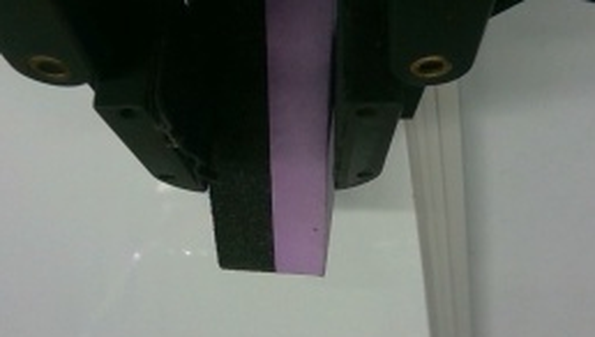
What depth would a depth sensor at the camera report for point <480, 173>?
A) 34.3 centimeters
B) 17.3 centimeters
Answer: B)
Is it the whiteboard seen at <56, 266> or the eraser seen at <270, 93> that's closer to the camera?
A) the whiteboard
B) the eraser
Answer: B)
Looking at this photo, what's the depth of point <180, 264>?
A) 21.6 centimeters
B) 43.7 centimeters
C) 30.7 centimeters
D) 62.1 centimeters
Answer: A)
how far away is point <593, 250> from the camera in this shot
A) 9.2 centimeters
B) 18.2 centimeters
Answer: B)
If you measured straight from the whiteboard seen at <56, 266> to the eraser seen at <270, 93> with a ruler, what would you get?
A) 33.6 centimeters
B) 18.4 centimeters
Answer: B)
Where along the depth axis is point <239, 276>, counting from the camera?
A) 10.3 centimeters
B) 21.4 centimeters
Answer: B)
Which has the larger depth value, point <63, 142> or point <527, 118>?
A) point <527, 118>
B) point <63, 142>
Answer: B)
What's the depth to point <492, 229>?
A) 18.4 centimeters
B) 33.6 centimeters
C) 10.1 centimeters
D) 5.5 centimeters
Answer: A)
